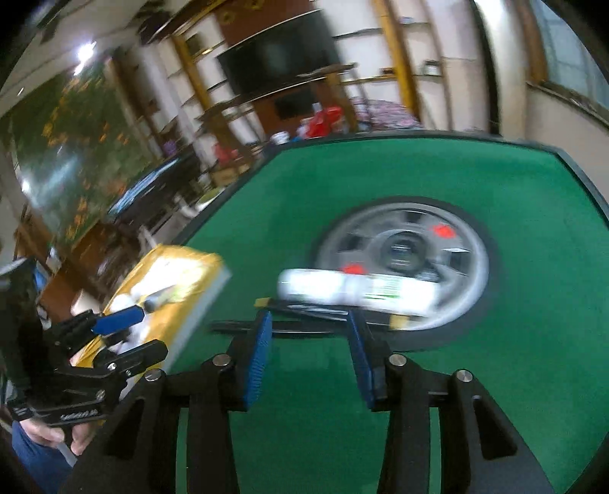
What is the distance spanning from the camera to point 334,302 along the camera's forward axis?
0.673 feet

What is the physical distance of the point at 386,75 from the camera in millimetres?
1391

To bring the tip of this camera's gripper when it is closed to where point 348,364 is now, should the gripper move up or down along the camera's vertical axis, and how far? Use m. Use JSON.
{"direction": "down", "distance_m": 0.053}

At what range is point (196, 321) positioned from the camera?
257mm

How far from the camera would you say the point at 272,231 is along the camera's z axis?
35.2 centimetres

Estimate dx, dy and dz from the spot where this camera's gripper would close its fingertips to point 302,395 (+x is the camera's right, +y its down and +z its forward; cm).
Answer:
(-0.3, 7.8, 4.0)

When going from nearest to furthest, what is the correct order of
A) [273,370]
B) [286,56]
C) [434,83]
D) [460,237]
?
[273,370] → [460,237] → [434,83] → [286,56]

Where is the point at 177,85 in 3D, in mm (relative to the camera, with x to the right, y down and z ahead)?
(-1565, -2124, 1982)

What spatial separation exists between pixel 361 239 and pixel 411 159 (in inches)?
9.91

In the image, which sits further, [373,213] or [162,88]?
[162,88]

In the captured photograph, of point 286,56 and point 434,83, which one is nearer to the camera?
point 434,83

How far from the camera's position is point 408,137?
0.48 m

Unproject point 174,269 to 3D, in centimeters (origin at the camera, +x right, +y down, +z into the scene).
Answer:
(-19.5, 1.8, 31.2)

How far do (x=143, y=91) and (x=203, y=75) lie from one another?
108.3cm

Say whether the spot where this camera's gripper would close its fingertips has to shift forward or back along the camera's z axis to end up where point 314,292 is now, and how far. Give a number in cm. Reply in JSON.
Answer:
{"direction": "forward", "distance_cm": 8.3}

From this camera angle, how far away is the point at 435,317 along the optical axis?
178mm

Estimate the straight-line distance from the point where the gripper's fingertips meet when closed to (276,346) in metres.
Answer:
0.10

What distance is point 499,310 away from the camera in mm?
156

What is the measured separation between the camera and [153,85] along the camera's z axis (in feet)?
6.61

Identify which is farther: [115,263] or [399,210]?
[115,263]

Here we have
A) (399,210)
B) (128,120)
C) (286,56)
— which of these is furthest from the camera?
(128,120)

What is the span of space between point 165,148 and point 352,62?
8.310 ft

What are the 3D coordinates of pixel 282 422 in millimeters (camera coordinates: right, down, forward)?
(-18, 135, 156)

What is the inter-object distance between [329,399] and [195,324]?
182 millimetres

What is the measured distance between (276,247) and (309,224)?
2.32 inches

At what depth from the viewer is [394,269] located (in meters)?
0.23

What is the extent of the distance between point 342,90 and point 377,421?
153.6cm
